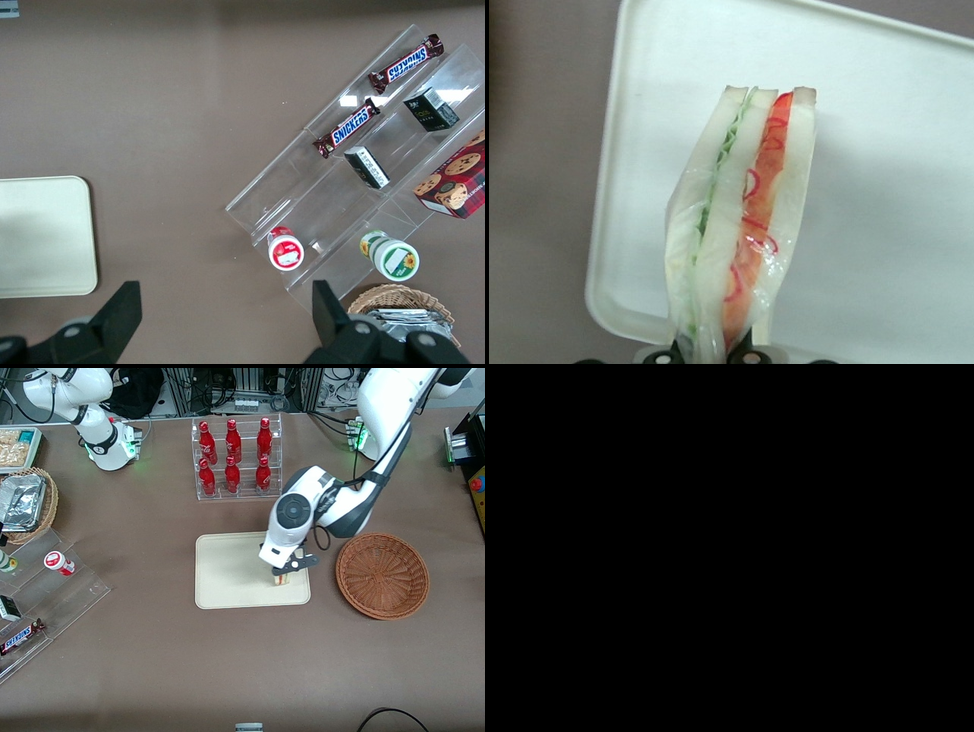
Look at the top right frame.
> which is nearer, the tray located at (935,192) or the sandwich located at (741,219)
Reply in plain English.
Of the tray located at (935,192) and the sandwich located at (741,219), the one in front from the camera's view is the sandwich.
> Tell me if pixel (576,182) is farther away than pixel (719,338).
Yes
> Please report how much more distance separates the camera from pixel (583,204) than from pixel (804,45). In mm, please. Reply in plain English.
Seen from the camera, pixel (583,204) lies further off than pixel (804,45) by about 46 mm.
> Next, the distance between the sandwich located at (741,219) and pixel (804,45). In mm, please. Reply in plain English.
A string stretched from the sandwich located at (741,219) to pixel (804,45) would measure 162 mm.
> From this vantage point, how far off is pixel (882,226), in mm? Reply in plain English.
The camera sees pixel (882,226) at a depth of 286 mm.
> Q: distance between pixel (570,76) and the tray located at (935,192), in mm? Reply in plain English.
The actual distance between pixel (570,76) and the tray located at (935,192) is close to 263 mm.
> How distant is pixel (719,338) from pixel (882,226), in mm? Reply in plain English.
Pixel (882,226) and pixel (719,338) sit about 199 mm from each other.
